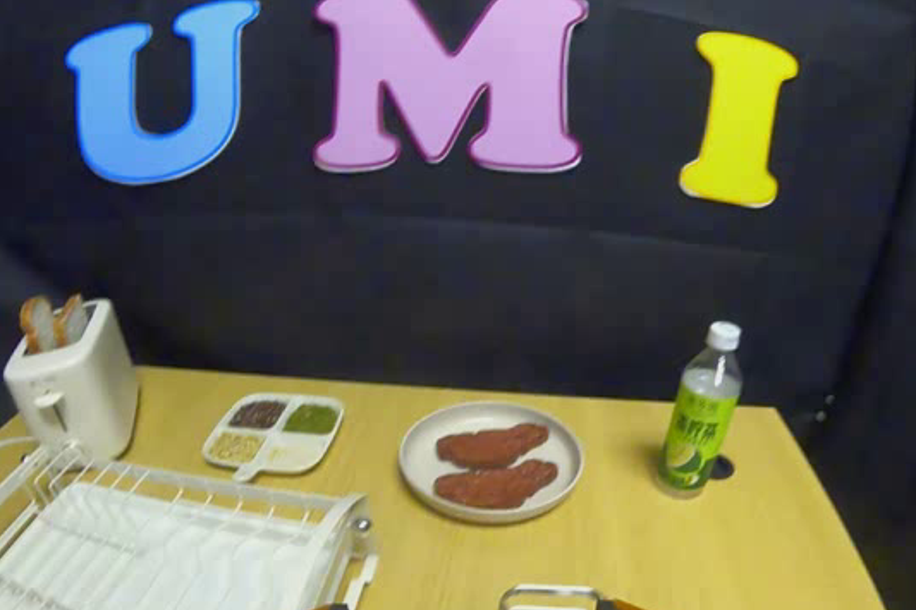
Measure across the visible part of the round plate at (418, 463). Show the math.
Physical size: about 20.2 cm
Edge pixels: (399, 463), (583, 463)
Size in the image = 583 - 399 = 184 px
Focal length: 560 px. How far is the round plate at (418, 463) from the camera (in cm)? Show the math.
Depth = focal length * physical size / size in the image = 560 * 20.2 / 184 = 61.5 cm
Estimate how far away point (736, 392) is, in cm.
51.2
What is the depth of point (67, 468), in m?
0.533
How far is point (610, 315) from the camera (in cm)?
79.0
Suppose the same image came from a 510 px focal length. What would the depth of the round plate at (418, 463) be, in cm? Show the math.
Depth = focal length * physical size / size in the image = 510 * 20.2 / 184 = 56.0 cm
